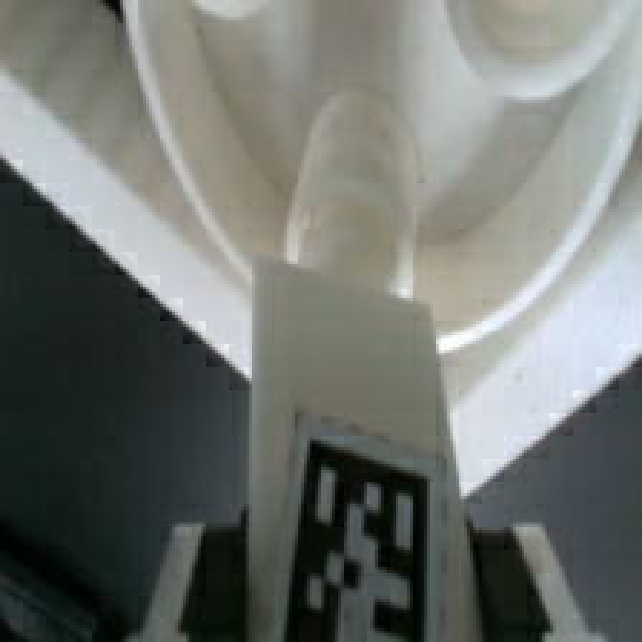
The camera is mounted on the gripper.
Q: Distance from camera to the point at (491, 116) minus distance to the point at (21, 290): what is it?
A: I'd say -10.6 centimeters.
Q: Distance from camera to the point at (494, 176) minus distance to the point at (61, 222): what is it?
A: I'd say -7.1 centimeters.
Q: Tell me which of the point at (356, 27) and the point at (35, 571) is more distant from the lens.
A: That's the point at (35, 571).
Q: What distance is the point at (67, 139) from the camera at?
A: The camera is 11.9 centimeters from the point at (67, 139).
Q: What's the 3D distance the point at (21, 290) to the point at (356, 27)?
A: About 18.8 centimeters apart.
